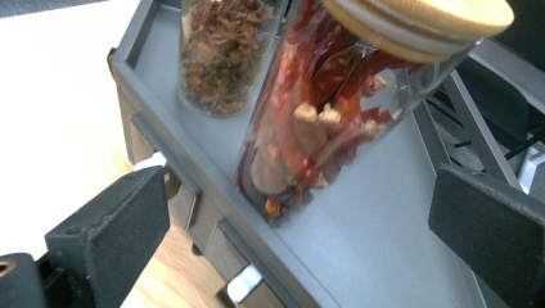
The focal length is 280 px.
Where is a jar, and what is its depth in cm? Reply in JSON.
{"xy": [229, 27], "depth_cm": 16.9}
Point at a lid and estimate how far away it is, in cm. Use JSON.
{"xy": [423, 30], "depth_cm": 8.1}
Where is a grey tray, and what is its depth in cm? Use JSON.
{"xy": [357, 256], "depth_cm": 19.9}
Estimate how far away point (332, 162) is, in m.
0.135
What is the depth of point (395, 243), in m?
0.215
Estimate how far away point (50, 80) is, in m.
0.341
